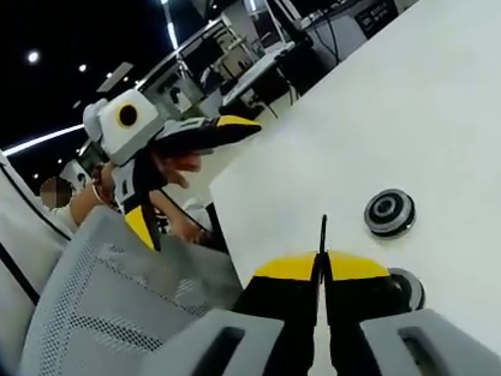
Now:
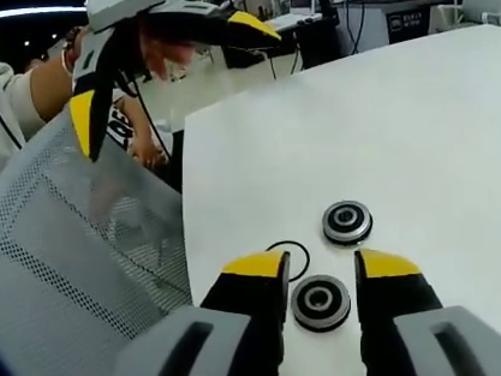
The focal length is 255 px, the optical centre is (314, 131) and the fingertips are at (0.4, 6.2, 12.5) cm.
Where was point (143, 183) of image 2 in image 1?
[192, 255]
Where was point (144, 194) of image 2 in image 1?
[196, 266]
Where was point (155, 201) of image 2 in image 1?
[208, 269]
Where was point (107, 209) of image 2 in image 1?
[171, 290]
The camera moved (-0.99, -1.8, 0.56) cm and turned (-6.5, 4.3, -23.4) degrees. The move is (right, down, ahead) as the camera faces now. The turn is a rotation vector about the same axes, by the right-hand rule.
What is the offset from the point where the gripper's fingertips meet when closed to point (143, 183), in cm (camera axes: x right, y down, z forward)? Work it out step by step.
Match in image 1: (192, 255)
Lens distortion: too large to triangulate
Depth: about 25.8 cm
Right of the camera: about -21.0 cm
Down from the camera: about 6.4 cm
From the fingertips = (right, down, depth) - fingertips = (-21.0, 6.4, 25.8) - (0.4, 6.2, 12.5) = (-21.4, 0.2, 13.3) cm
If I closed now, would that point be between the fingertips? no
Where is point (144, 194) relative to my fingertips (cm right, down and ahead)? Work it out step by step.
Match in image 1: (196, 266)
Lens distortion: too large to triangulate
Depth: about 25.0 cm
Right of the camera: about -20.3 cm
Down from the camera: about 7.5 cm
From the fingertips = (right, down, depth) - fingertips = (-20.3, 7.5, 25.0) - (0.4, 6.2, 12.5) = (-20.7, 1.3, 12.5) cm
If I closed now, would that point be between the fingertips? no
